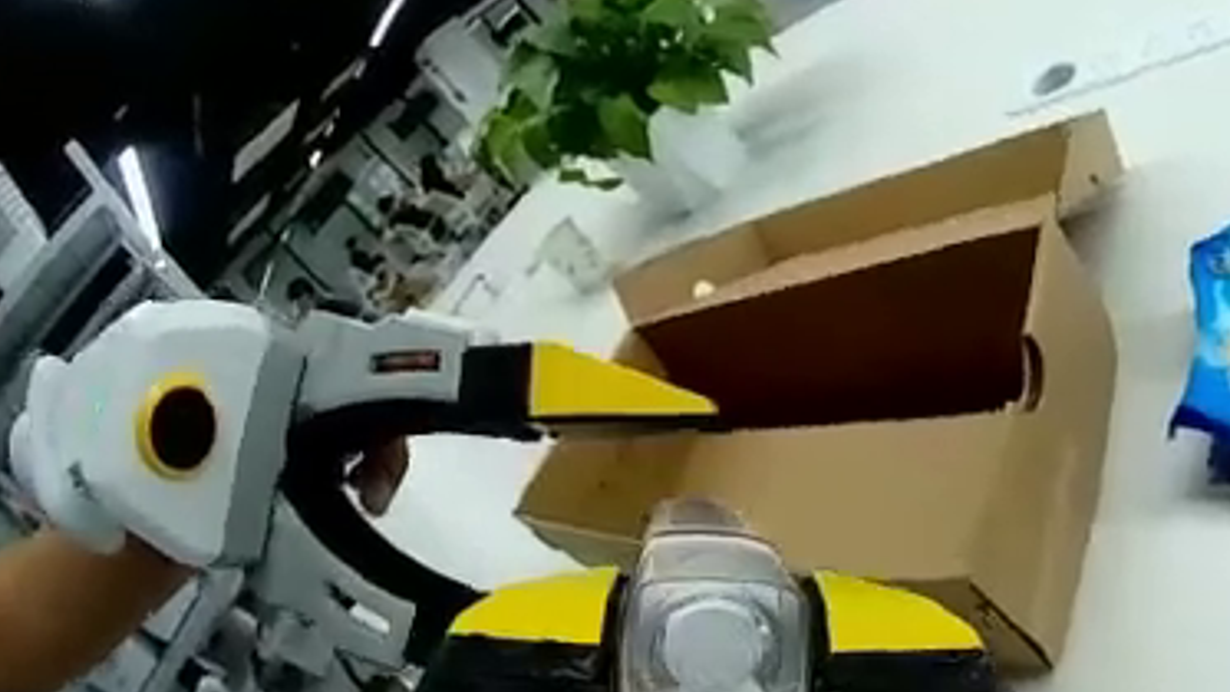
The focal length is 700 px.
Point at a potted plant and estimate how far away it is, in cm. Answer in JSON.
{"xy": [647, 47], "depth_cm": 73.0}
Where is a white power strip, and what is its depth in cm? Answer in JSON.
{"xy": [1175, 44], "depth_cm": 41.3}
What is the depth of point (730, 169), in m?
0.845
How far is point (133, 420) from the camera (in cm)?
12.4
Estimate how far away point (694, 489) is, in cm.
43.4
